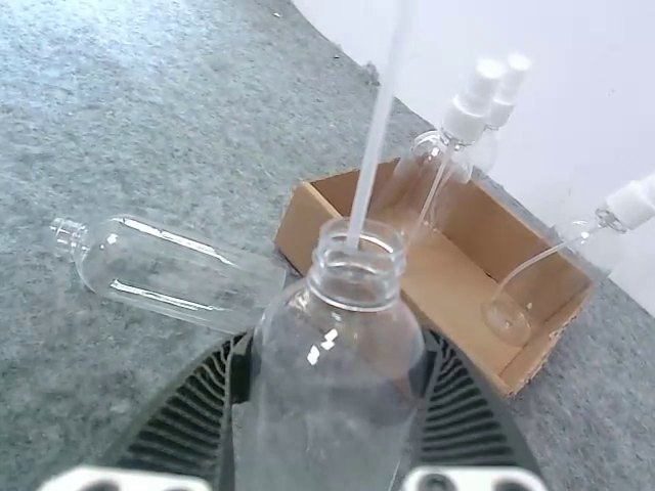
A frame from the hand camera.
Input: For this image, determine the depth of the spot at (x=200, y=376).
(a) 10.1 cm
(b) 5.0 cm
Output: a
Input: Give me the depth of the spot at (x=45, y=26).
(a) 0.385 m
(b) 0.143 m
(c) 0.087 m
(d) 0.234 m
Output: a
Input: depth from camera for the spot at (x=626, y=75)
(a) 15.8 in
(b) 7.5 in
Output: a
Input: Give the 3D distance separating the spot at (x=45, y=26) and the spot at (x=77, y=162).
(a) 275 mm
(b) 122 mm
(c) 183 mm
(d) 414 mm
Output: c
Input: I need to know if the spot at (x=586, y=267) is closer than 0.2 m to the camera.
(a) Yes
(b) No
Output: b
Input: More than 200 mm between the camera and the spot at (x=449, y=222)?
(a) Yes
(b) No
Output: a
